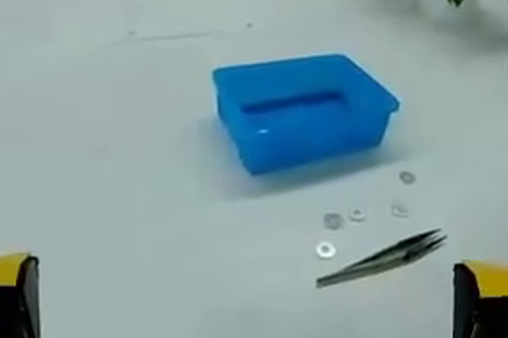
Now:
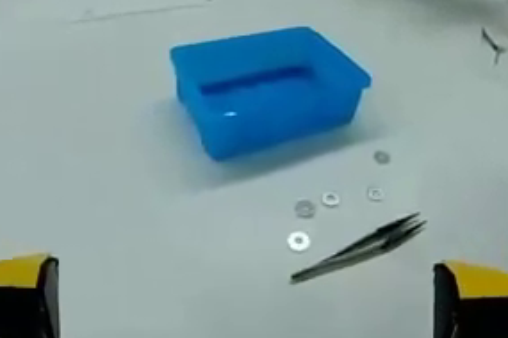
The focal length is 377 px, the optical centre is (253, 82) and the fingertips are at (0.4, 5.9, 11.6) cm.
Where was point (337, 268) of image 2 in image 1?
[360, 276]
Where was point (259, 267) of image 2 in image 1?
[286, 273]
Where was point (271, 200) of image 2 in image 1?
[301, 212]
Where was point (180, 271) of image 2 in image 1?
[212, 273]
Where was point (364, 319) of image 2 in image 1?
[384, 324]
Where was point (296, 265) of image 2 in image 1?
[322, 271]
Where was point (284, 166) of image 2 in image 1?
[315, 182]
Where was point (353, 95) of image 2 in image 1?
[382, 118]
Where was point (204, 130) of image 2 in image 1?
[242, 147]
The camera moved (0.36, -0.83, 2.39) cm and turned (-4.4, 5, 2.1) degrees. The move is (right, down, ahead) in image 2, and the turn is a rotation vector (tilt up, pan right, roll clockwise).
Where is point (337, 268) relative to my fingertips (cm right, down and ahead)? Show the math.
Match in image 1: (360, 276)
Lens distortion: too large to triangulate
Depth ~ 24.1 cm
Right of the camera ~ 6.0 cm
Down from the camera ~ 13.3 cm
From the fingertips = (right, down, depth) - fingertips = (6.0, 13.3, 24.1) - (0.4, 5.9, 11.6) = (5.6, 7.4, 12.5) cm
Is that point where the fingertips would close? no
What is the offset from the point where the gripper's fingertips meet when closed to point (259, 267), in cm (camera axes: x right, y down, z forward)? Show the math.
Match in image 1: (286, 273)
Lens distortion: too large to triangulate
Depth ~ 24.0 cm
Right of the camera ~ 0.4 cm
Down from the camera ~ 12.9 cm
From the fingertips = (right, down, depth) - fingertips = (0.4, 12.9, 24.0) - (0.4, 5.9, 11.6) = (0.0, 7.0, 12.4) cm
Is that point where the fingertips would close? no
